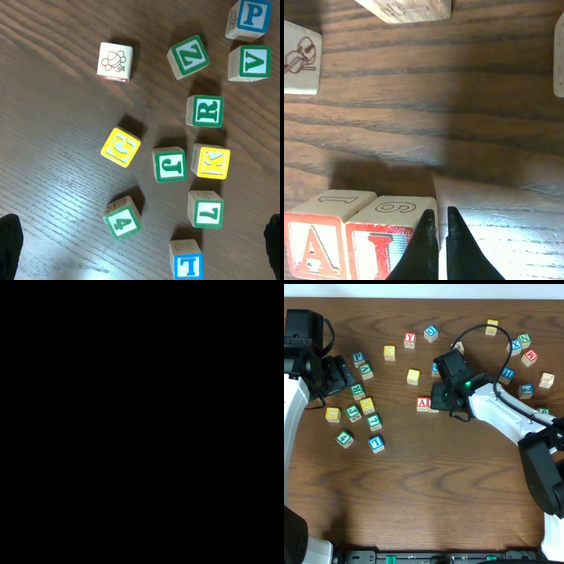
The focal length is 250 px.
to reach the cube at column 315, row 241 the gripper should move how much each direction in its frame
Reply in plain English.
Approximately 4.8 cm to the left, 0.9 cm down and 0.3 cm forward.
